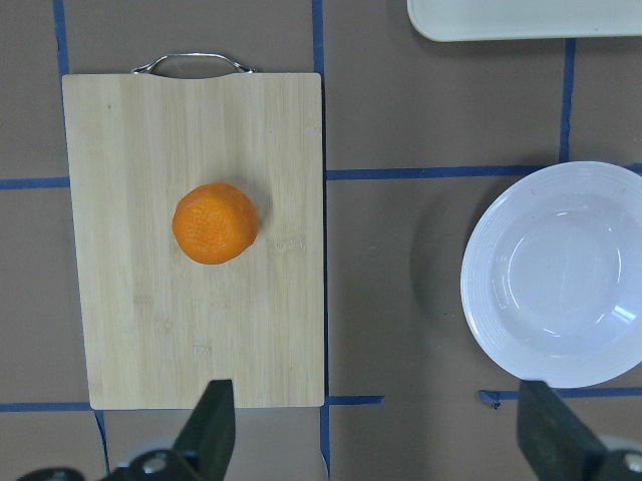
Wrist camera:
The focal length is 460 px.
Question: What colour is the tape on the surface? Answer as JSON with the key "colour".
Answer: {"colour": "blue"}

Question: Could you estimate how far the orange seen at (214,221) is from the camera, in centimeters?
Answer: Maybe 38.8 cm.

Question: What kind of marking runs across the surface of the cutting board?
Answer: Faint vertical wood-grain stripes

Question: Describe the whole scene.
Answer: The camera looks down on a brownish-grey surface marked with strips of tape. A round fruit sits on a wooden board at the left, a round dish is at the right, and part of a dish or tray with a rounded corner shows at the top. Dark gripper fingers reach in from the bottom edge.

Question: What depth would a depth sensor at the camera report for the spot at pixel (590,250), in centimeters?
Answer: It's about 46.8 cm away.

